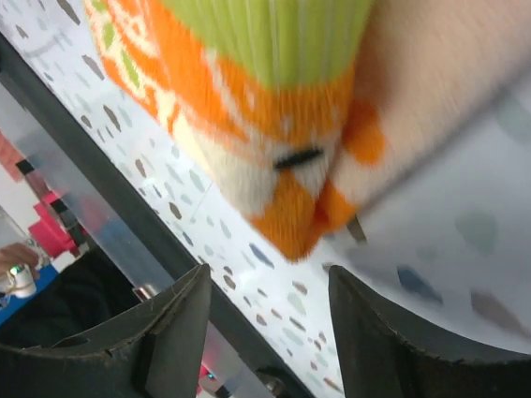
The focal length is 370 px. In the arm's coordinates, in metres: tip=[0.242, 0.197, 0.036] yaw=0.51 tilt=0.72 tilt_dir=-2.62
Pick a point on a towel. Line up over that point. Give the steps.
Towel: at (305, 103)
Where the gripper would land: (308, 236)
Offset right in the image ≈ 0.014 m
Offset up in the image ≈ 0.084 m
Image right, in the arm's axes = (cos(yaw), sin(yaw)) = (cos(0.51), sin(0.51)) = (0.873, 0.488)
Image up, in the arm's axes = (-sin(yaw), cos(yaw)) = (-0.488, 0.873)
Move = offset right × image right + offset up × image up = 0.014 × (0.873, 0.488) + 0.084 × (-0.488, 0.873) = (-0.029, 0.080) m
New position = tip + move = (0.242, 0.197) + (-0.029, 0.080) = (0.213, 0.277) m
Distance to move = √((-0.029)² + 0.080²) = 0.085 m
Lined up before moving (within 0.02 m)? 0.085 ≥ 0.02, so no
